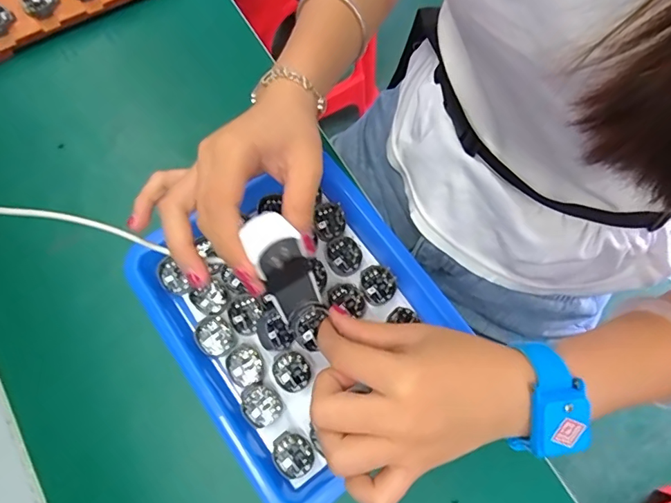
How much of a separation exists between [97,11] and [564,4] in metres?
0.401

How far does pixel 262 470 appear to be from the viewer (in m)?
0.320

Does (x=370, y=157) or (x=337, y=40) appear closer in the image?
(x=337, y=40)

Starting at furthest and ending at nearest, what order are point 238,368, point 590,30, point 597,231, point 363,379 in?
1. point 597,231
2. point 238,368
3. point 363,379
4. point 590,30

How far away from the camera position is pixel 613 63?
19.4 cm

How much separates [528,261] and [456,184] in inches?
3.35

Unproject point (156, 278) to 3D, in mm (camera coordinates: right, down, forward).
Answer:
(-130, 19, 349)

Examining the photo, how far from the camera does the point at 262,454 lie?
12.66 inches

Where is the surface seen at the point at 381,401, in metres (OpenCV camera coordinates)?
(0.023, 0.075, 0.240)

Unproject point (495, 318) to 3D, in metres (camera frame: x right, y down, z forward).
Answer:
(0.156, 0.065, 0.468)

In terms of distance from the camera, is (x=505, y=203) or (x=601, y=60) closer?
(x=601, y=60)

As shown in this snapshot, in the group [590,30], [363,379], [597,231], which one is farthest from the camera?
[597,231]

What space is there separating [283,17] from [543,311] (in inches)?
27.70

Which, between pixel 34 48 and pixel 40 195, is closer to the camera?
pixel 40 195

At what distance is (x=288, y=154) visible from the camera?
0.904 feet

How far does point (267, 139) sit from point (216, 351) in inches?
6.08

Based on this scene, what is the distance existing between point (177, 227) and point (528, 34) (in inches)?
7.95

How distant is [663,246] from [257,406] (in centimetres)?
34.2

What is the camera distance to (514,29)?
232 millimetres

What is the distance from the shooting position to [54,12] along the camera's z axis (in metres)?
0.419

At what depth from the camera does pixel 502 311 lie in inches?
17.93

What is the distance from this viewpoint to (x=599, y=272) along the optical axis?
405 mm

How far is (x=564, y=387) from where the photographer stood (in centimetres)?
24.9
